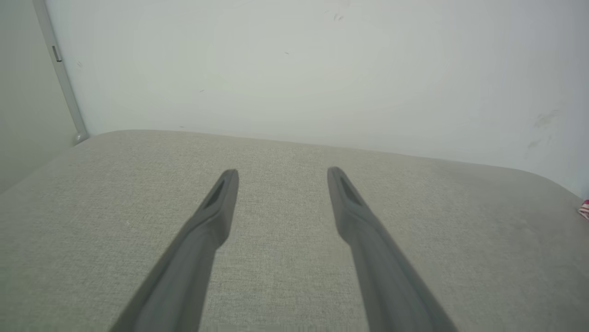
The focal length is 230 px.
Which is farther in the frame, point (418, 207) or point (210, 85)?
point (210, 85)

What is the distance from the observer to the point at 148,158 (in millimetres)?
365

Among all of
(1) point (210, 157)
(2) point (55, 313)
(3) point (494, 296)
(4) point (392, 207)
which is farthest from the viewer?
(1) point (210, 157)

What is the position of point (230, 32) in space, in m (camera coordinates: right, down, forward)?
(-0.148, -0.298, 0.532)

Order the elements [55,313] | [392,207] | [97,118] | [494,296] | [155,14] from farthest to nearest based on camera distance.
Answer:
[97,118] > [155,14] > [392,207] > [494,296] > [55,313]

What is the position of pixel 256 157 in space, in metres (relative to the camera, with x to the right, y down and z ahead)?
(-0.068, -0.002, 0.412)

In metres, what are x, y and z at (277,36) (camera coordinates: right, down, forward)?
(-0.037, -0.290, 0.540)

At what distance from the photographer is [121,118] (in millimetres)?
638

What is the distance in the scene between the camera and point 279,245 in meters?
0.251

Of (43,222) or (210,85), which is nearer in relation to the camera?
(43,222)

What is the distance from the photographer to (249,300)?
0.654 ft

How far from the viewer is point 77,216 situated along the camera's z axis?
0.250m

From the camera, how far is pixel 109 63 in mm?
558

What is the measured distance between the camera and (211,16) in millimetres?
515

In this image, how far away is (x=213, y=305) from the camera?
19.2 cm

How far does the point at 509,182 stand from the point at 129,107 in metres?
0.949

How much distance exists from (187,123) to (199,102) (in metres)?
0.080

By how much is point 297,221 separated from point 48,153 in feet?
2.212

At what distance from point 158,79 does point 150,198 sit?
0.429m

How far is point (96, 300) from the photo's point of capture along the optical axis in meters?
0.181

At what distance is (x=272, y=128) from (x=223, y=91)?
0.545ft

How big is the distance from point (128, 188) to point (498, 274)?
47.5 centimetres
